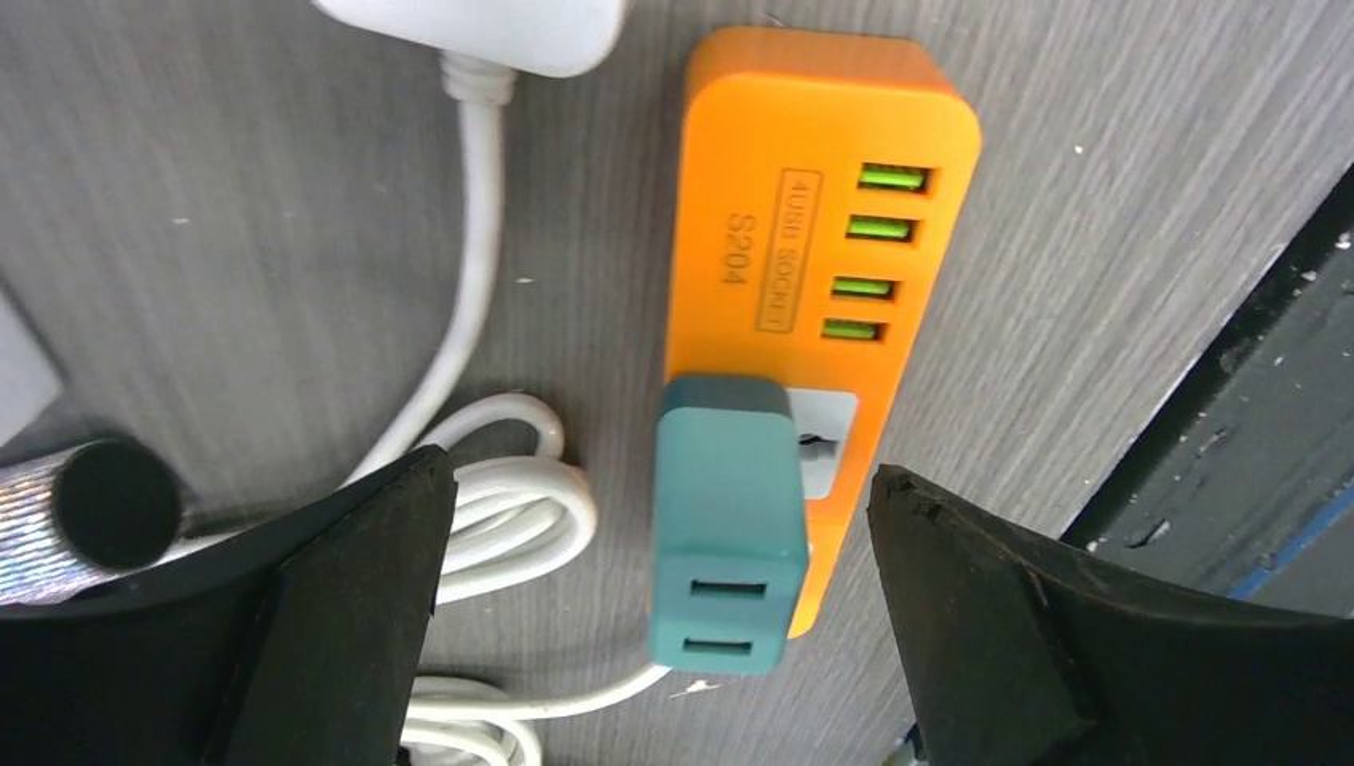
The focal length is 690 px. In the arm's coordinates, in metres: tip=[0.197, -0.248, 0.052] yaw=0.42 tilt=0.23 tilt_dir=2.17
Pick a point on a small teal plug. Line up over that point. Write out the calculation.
Small teal plug: at (730, 535)
Spot straight below the gripper: (662, 469)
Gap right in the picture: about 0.013 m
Gap up in the picture: about 0.017 m (as if seen from straight overhead; perspective puts the point's pixel below the landing spot)
Picture right, in the arm's axes = (cos(yaw), sin(yaw)) = (cos(0.42), sin(0.42)) = (0.913, 0.408)
Picture up, in the arm's axes = (-sin(yaw), cos(yaw)) = (-0.408, 0.913)
Move = gap right * picture right + gap up * picture up = 0.013 * (0.913, 0.408) + 0.017 * (-0.408, 0.913) = (0.005, 0.021) m
New position = tip + move = (0.197, -0.248) + (0.005, 0.021) = (0.202, -0.227) m
Distance to move = sqrt(0.005^2 + 0.021^2) = 0.022 m
Lined up before moving (within 0.02 m)? 0.022 >= 0.02, so no
